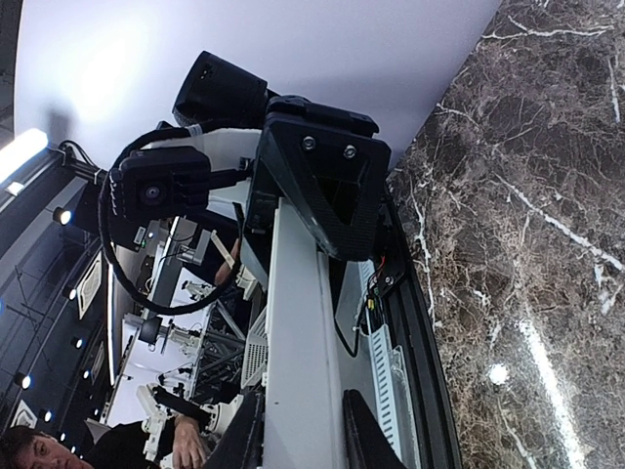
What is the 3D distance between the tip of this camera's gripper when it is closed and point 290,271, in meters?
0.051

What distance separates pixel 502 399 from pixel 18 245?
4.672 meters

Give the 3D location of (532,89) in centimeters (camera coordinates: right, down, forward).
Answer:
(29.5, -18.7, 33.2)

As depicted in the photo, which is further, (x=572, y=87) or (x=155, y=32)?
(x=155, y=32)

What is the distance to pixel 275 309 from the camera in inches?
4.40

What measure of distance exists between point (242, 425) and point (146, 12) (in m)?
0.697

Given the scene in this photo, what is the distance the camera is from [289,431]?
0.246 ft

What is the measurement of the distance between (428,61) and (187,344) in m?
3.225

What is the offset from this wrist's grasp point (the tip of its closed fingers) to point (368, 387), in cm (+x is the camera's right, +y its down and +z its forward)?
(9.7, 17.4, 36.3)

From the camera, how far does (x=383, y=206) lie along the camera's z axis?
622mm

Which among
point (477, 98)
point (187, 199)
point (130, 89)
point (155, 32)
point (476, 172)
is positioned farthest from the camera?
point (130, 89)

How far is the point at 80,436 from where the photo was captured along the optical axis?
375.6cm

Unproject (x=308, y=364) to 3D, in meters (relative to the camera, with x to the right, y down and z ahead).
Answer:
(0.001, 0.038, 0.093)

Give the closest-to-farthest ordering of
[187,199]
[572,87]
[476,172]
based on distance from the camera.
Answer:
1. [187,199]
2. [572,87]
3. [476,172]

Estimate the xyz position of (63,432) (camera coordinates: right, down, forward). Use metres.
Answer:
(-3.701, 3.044, 3.636)

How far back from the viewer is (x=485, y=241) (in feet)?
1.158

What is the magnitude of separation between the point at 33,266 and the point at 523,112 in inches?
193.34

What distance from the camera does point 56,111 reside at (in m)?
0.612

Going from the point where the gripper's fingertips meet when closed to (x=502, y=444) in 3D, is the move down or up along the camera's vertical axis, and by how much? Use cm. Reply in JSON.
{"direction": "down", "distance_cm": 13.6}

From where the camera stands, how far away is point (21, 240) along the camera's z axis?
3.156m

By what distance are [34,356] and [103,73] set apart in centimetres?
484.1

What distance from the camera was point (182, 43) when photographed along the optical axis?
54.0 centimetres

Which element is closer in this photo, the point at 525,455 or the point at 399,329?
the point at 525,455

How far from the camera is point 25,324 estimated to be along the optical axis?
10.830 feet

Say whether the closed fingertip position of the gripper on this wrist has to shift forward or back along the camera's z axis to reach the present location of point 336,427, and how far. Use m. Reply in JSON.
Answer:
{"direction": "back", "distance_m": 0.017}

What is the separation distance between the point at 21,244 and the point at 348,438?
4.668 metres

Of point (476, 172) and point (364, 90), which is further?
point (364, 90)
